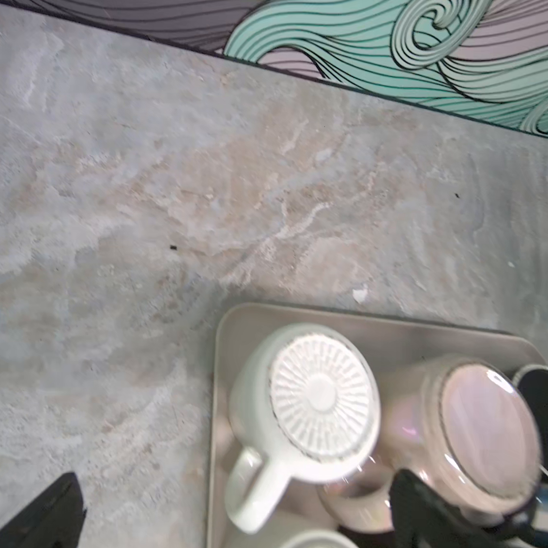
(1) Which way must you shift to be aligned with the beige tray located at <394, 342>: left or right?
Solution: right
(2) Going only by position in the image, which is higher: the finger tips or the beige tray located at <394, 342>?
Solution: The beige tray located at <394, 342>
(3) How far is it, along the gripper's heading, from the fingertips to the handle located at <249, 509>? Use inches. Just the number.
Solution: 2.1
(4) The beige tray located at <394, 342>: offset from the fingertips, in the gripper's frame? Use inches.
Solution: right 6.5, down 4.1 and forward 8.6
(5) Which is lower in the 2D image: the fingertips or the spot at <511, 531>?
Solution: The spot at <511, 531>
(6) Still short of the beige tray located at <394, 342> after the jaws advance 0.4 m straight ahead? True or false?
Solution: False
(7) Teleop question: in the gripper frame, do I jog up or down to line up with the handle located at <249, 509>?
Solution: down
